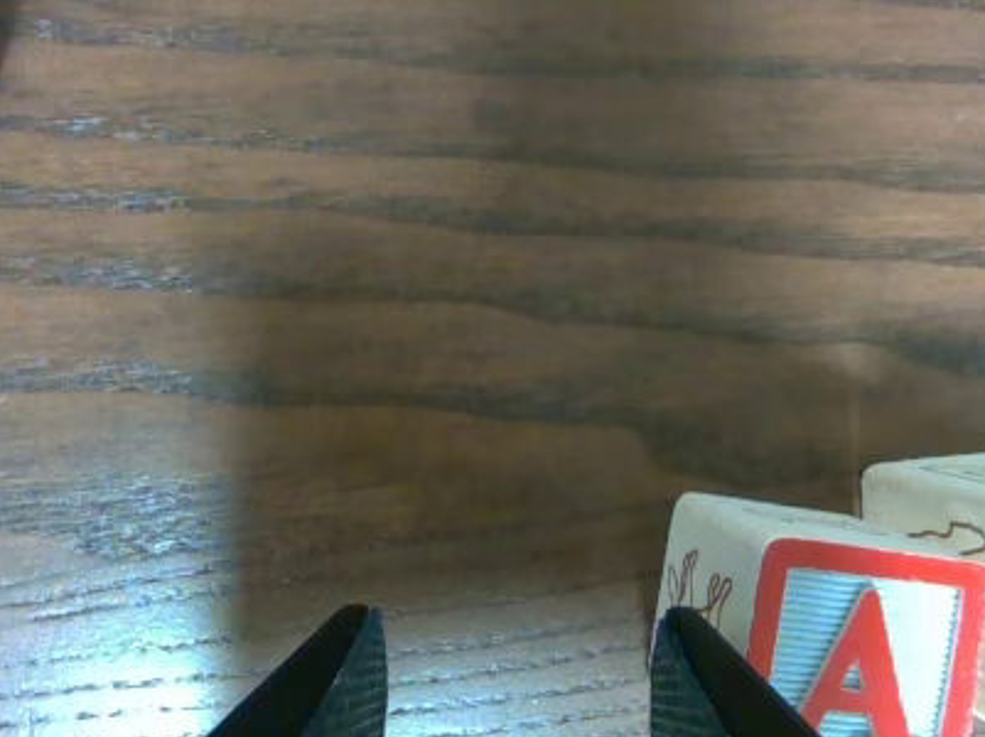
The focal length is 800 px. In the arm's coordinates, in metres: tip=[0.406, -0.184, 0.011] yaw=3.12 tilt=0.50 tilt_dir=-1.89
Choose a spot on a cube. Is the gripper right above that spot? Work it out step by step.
Cube: pixel (873, 662)
Spot straight below the gripper: (484, 601)
Offset right in the picture ≈ 0.039 m
Offset up in the picture ≈ 0.001 m
Picture right, in the arm's axes = (cos(yaw), sin(yaw)) = (cos(3.12), sin(3.12)) = (-1.000, 0.022)
Picture up, in the arm's axes = (-sin(yaw), cos(yaw)) = (-0.022, -1.000)
Move = offset right × picture right + offset up × picture up = 0.039 × (-1.000, 0.022) + 0.001 × (-0.022, -1.000) = (-0.039, 0.000) m
Goal = tip + move = (0.406, -0.184) + (-0.039, 0.000) = (0.367, -0.184) m
Length of the move = √((-0.039)² + 0.000²) = 0.039 m
Lined up (within 0.02 m)? 0.039 ≥ 0.02, so no
